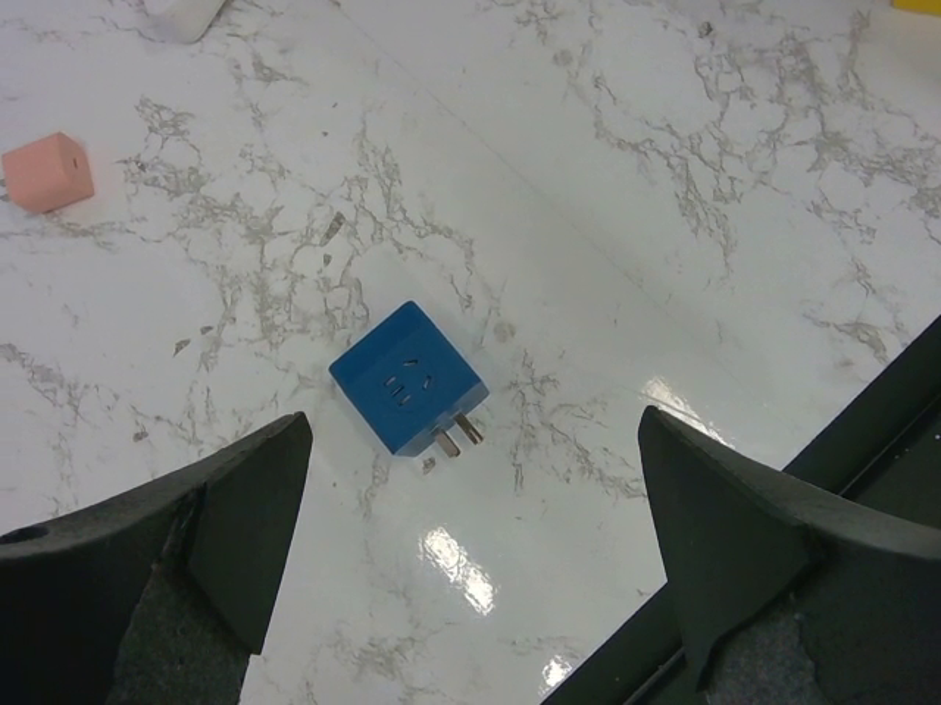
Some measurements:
Operator: Right or left: which direction should I push the pink block at pixel (47, 172) to close its gap with the photo's centre line?
Robot: right
Operator: If the pink block at pixel (47, 172) is going to bump into the plug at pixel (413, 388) by moving sideways, it has to move which way in the picture, right or left?
Robot: right
